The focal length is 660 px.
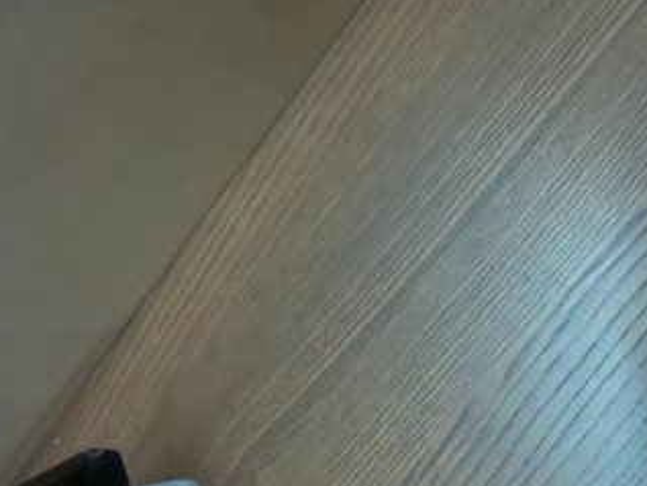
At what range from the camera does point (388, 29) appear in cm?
48.5

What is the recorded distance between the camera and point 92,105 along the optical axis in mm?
412

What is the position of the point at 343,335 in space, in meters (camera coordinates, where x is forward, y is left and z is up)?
(0.481, -0.017, -0.067)

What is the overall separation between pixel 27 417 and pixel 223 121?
299mm

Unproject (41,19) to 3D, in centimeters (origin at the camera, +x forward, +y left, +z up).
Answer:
(35.6, 13.7, 11.1)

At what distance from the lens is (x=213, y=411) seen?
53.4cm

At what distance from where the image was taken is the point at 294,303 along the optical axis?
50.5 centimetres

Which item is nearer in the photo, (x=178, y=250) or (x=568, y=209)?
(x=568, y=209)

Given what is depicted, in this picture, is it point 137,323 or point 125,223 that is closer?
point 125,223

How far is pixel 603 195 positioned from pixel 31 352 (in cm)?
42.6

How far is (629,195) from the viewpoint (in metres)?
0.385

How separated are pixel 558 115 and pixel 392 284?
6.33 inches

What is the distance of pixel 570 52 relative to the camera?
413 mm

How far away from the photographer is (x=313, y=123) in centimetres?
51.1

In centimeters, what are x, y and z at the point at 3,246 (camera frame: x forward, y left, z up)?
(44.2, 19.3, -0.2)

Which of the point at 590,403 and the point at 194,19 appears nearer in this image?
the point at 590,403

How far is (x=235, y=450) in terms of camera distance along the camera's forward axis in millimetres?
520

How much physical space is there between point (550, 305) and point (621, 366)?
5.7 cm

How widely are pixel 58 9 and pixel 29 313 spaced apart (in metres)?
0.231

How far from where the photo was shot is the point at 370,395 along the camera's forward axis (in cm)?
46.5

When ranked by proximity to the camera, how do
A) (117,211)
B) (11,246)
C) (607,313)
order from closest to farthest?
1. (607,313)
2. (11,246)
3. (117,211)

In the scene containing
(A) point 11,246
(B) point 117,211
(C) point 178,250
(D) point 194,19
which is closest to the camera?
(D) point 194,19

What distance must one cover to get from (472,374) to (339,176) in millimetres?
174
